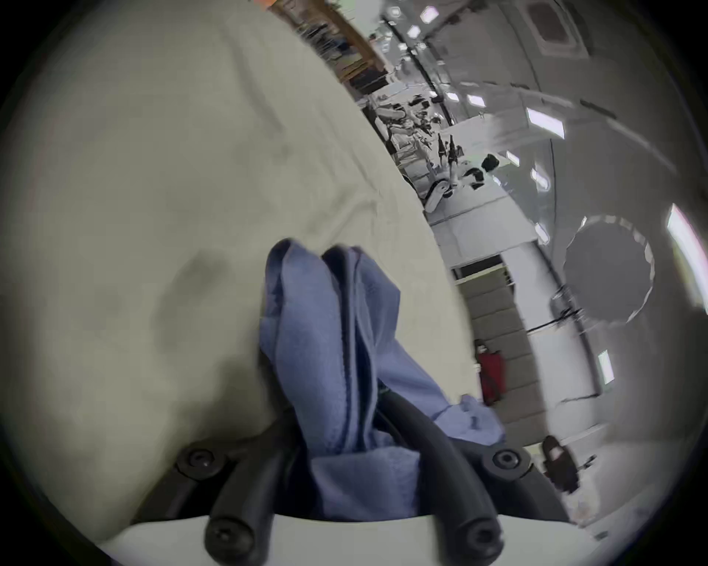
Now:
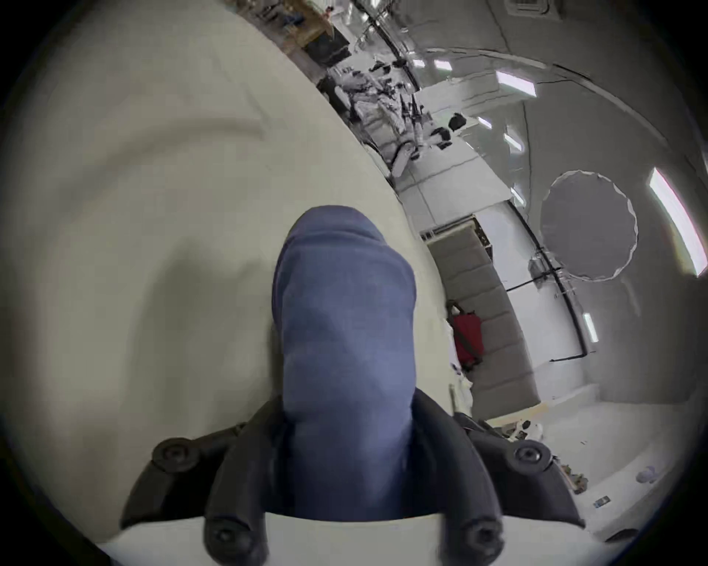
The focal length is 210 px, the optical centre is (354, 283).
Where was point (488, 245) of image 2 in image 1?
[511, 283]
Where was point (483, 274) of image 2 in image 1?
[510, 316]
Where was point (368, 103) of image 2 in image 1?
[405, 136]
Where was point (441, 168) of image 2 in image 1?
[471, 206]
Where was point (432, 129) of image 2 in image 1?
[466, 169]
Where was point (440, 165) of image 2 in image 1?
[471, 202]
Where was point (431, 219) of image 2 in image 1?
[458, 255]
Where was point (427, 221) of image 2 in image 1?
[455, 257]
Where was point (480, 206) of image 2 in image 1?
[507, 245]
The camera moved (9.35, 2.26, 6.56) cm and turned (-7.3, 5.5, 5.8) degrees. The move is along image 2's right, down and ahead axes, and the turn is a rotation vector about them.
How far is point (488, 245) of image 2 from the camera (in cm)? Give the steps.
In image 1: (511, 283)
Lens distortion: too large to triangulate
Depth by eye ~ 370.1 cm
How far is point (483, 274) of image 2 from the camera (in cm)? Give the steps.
In image 1: (510, 316)
Lens distortion: too large to triangulate
Depth by eye ~ 105.2 cm
